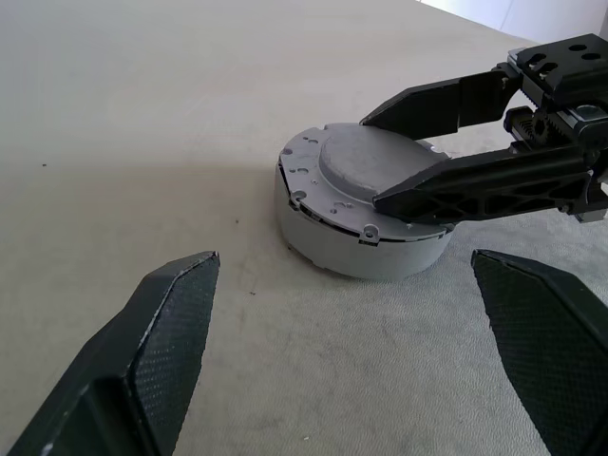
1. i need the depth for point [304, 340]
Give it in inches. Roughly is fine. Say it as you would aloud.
six inches
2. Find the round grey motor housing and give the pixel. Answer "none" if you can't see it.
[351, 248]
